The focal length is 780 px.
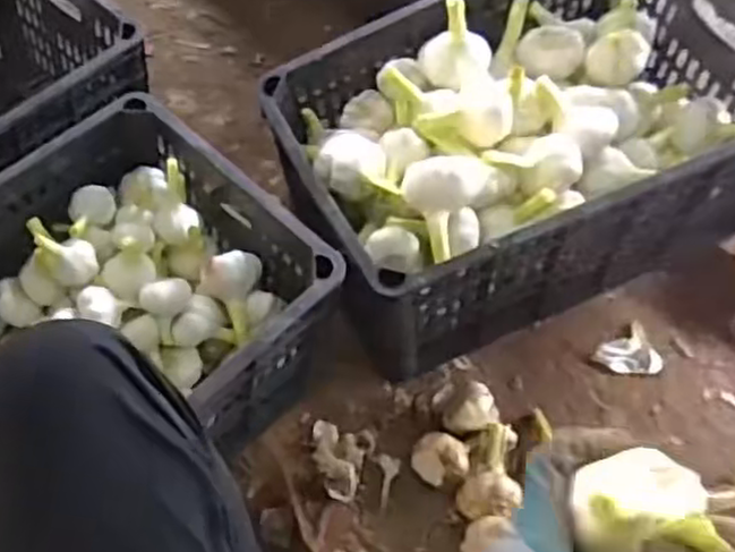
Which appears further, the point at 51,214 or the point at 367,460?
the point at 367,460

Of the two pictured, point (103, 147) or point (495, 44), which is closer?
point (103, 147)

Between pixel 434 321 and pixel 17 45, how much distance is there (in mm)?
678

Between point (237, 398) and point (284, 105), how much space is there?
0.323 m

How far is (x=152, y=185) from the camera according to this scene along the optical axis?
77.4 centimetres

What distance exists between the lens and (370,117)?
34.20 inches

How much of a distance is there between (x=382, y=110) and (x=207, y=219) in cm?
22.5

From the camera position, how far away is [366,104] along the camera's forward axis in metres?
0.877

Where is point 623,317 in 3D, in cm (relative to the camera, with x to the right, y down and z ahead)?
(28.7, 5.0, 100.3)

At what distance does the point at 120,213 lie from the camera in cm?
77.4

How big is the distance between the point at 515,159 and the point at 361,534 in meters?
0.393

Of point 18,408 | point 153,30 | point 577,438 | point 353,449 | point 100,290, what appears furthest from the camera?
point 153,30

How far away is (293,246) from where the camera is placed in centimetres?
72.0

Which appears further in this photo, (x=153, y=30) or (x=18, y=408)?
(x=153, y=30)

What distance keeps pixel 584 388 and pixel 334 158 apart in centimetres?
39.2

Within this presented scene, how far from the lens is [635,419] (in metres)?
0.938

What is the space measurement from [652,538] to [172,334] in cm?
46.1

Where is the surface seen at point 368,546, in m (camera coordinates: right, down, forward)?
(-0.003, 0.266, 0.782)

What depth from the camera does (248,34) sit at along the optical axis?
1221 mm

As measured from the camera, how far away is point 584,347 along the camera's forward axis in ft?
3.168

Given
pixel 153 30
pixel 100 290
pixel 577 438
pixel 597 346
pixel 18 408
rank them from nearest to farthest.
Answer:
pixel 18 408 → pixel 577 438 → pixel 100 290 → pixel 597 346 → pixel 153 30

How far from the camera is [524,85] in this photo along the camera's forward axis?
2.635 feet

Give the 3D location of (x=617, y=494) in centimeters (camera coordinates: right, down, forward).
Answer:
(12.2, 11.2, 43.5)
